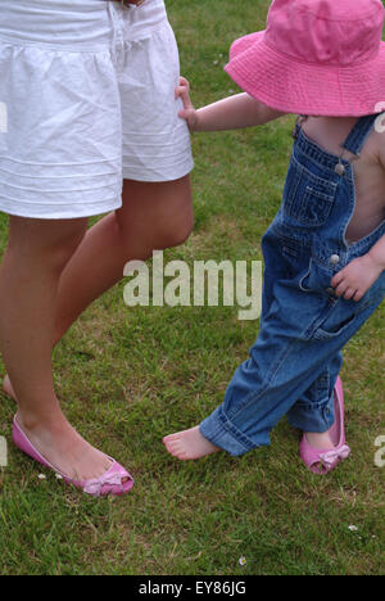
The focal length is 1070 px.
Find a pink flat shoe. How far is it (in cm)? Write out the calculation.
Position in the image: (86, 486)
Opposite edges: (13, 441), (127, 491)
Size in the image = √((127 − 13)² + (491 − 441)²) = 124 px
True size ≈ 22.0 cm
Depth = focal length × true size ÷ size in the image = 1070 × 22.0 ÷ 124 = 189.8 cm
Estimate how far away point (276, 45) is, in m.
1.641
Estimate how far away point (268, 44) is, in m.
1.657
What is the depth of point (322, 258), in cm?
175.2
